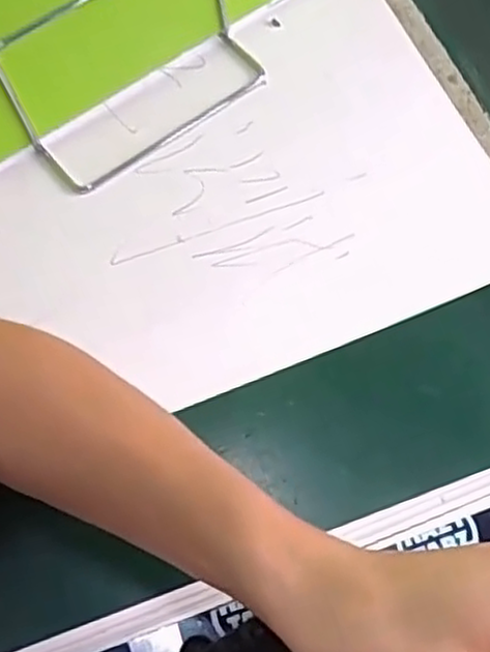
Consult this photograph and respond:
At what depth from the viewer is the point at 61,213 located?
498 millimetres

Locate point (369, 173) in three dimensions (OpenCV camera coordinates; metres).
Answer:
(0.078, -0.092, 0.479)

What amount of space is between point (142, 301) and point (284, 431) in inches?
4.75

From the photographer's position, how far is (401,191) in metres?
0.467

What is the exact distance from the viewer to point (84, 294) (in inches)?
18.45

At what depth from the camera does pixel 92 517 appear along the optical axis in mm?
338

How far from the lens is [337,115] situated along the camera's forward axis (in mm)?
501

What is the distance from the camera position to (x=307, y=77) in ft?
1.692

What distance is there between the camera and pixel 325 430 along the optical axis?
1.325 ft

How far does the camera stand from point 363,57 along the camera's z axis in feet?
1.654

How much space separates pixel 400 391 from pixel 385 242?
0.095m

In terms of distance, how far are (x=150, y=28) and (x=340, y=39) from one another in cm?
14.0

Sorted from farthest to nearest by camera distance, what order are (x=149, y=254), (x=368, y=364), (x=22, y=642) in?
(x=149, y=254)
(x=368, y=364)
(x=22, y=642)

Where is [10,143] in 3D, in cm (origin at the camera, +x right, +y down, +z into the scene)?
(-14.6, -11.3, 53.1)

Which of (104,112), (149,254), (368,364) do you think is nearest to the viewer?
(368,364)

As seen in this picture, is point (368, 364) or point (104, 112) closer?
point (368, 364)

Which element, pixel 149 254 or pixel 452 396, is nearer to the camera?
pixel 452 396

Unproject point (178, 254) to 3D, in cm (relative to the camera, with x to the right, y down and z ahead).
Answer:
(-3.7, -4.1, 47.1)

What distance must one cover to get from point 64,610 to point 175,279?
7.72 inches

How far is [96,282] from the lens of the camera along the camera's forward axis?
18.52 inches

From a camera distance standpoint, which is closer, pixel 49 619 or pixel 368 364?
pixel 49 619

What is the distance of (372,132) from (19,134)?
224 mm

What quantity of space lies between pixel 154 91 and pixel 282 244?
0.153 meters
